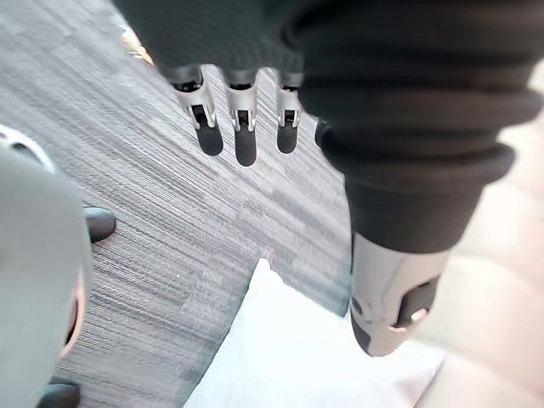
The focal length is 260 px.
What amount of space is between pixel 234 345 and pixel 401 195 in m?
0.582

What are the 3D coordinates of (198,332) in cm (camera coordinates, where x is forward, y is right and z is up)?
(56.3, -17.1, -26.8)

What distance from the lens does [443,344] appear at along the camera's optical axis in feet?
1.553

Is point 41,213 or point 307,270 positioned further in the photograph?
point 307,270

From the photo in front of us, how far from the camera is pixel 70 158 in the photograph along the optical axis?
483 mm

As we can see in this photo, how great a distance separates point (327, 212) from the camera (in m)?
0.782

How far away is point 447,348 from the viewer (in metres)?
0.465

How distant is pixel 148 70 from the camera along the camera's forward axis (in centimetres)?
56.4

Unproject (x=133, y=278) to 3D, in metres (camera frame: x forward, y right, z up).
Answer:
(0.517, -0.287, -0.136)

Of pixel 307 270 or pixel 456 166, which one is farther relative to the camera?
pixel 307 270

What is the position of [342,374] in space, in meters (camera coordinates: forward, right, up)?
(0.429, 0.111, -0.274)

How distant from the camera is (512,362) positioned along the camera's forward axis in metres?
0.434

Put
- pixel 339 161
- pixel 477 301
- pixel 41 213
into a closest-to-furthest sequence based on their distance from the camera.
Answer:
1. pixel 339 161
2. pixel 41 213
3. pixel 477 301

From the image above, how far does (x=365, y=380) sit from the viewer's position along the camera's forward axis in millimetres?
421

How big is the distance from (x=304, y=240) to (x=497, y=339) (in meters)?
0.442

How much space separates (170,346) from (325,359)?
1.044 feet

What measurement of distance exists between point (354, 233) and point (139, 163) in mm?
566

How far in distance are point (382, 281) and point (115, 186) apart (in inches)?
22.33

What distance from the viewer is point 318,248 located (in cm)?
75.3

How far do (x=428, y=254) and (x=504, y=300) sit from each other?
0.573m

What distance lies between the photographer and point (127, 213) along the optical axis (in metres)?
0.522

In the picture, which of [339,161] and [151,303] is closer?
[339,161]

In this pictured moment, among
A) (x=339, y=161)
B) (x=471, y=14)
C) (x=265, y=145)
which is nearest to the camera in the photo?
(x=471, y=14)
